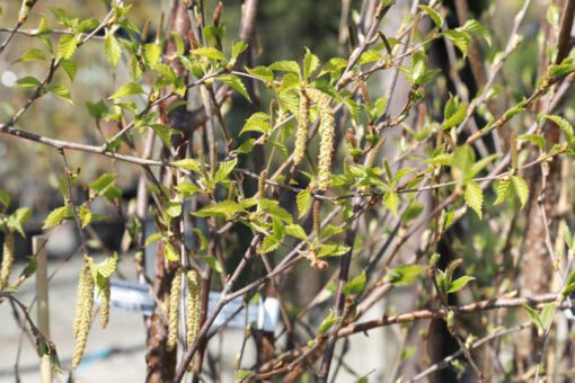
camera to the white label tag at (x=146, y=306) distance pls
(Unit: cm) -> It's roughly 64.9 cm from the lens.
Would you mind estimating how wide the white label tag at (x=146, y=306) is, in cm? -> About 2.3 cm.
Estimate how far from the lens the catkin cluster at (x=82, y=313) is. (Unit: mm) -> Around 531 mm.
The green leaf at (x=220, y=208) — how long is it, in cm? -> Roughly 2.7 cm at its longest.
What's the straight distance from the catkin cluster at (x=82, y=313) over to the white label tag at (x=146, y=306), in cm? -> I get 12.0 cm.
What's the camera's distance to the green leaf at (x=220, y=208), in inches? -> Somewhere near 18.9 in.
